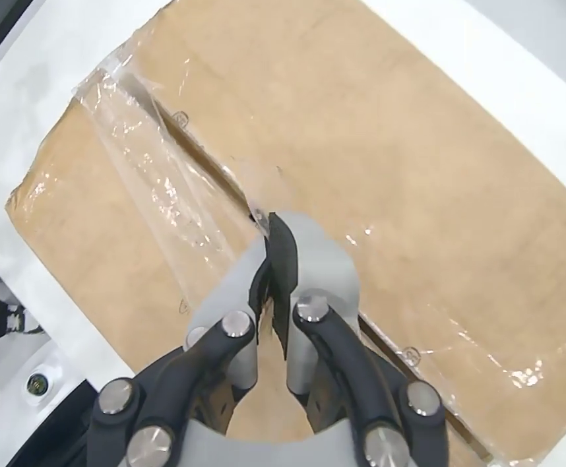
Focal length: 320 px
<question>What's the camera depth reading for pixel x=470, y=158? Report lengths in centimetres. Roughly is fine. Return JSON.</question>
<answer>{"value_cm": 17}</answer>
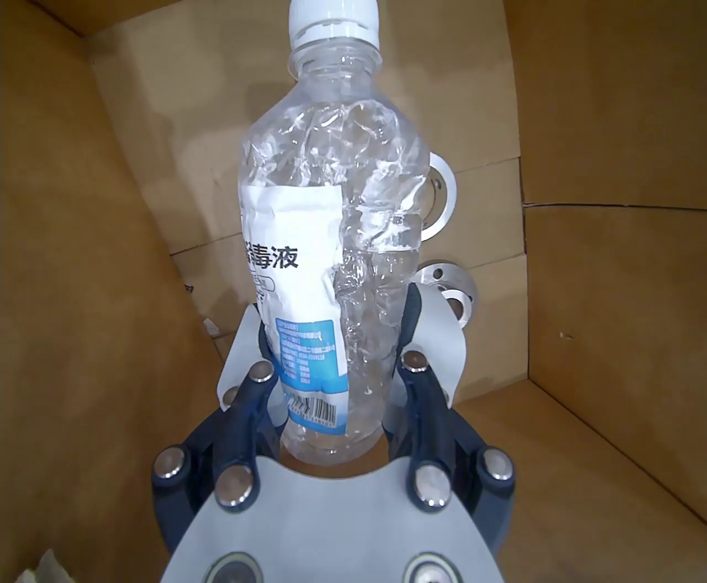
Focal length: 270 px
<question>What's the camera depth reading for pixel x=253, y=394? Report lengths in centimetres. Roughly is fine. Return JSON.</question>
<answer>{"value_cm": 8}</answer>
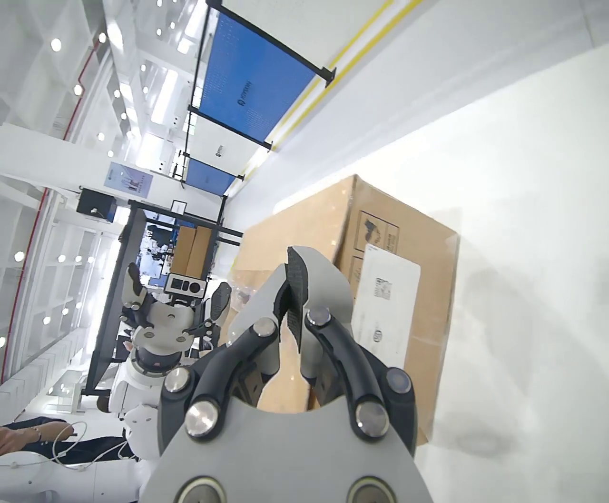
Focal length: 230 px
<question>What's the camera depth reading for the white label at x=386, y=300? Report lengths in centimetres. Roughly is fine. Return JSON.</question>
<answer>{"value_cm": 20}</answer>
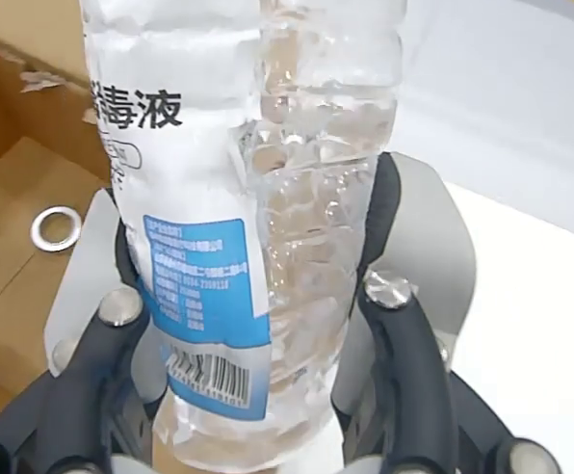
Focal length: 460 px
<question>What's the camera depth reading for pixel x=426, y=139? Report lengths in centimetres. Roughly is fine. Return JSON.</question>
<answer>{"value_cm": 133}</answer>
